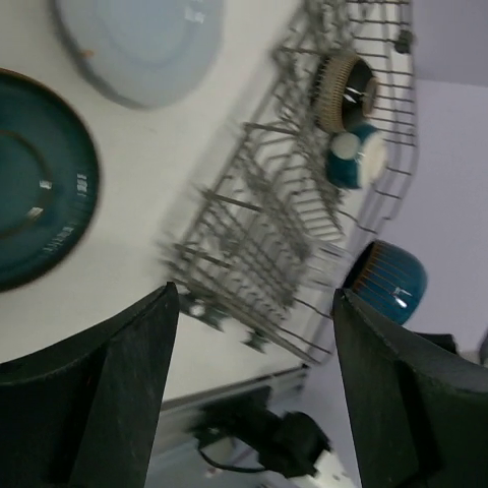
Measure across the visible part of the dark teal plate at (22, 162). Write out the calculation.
Physical span ≈ 13.6 cm
Opposite edges: (23, 76), (23, 284)
Apparent span = 284 - 76 = 208 px
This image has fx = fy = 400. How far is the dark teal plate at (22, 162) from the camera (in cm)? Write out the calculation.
Distance from the camera = focal length × physical span / apparent span = 400 × 13.6 / 208 = 26.2 cm
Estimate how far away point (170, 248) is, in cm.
40.6
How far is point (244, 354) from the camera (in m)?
0.628
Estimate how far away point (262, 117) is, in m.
0.466
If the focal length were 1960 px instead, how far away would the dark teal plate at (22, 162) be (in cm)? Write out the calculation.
Distance from the camera = focal length × physical span / apparent span = 1960 × 13.6 / 208 = 128.2 cm
